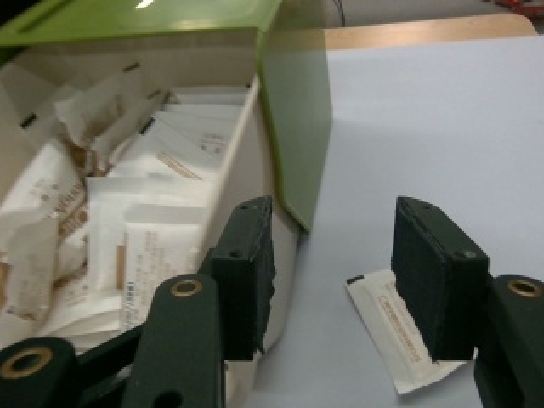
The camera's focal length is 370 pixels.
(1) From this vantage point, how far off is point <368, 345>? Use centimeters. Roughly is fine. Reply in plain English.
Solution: It's roughly 18 cm from the lens.
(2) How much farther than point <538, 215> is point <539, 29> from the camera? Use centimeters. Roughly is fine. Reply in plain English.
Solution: Approximately 134 cm.
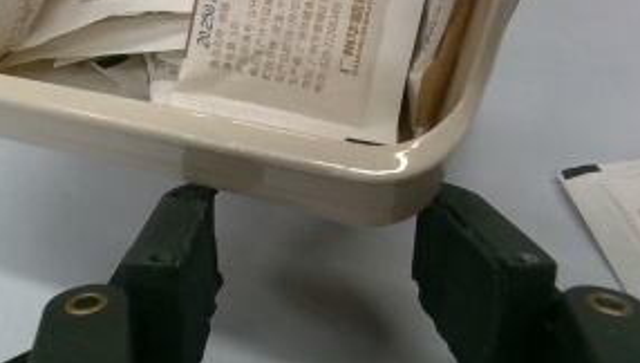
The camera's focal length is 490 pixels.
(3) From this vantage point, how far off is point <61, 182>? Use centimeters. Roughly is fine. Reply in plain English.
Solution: It's roughly 15 cm from the lens.
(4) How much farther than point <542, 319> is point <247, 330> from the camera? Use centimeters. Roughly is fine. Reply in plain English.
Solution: Approximately 5 cm.
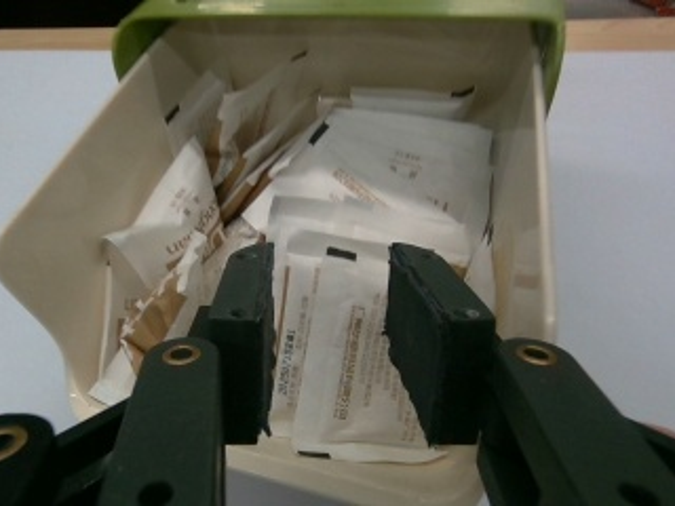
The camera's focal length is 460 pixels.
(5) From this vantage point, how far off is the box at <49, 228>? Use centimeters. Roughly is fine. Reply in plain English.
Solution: It's roughly 13 cm from the lens.
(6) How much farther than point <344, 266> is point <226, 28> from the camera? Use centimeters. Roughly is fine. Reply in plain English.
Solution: Approximately 3 cm.
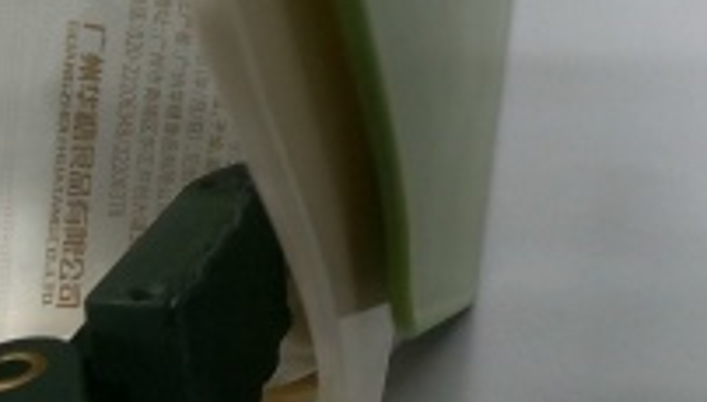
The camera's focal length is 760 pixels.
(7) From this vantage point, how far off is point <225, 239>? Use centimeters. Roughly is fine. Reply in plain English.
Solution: It's roughly 8 cm from the lens.
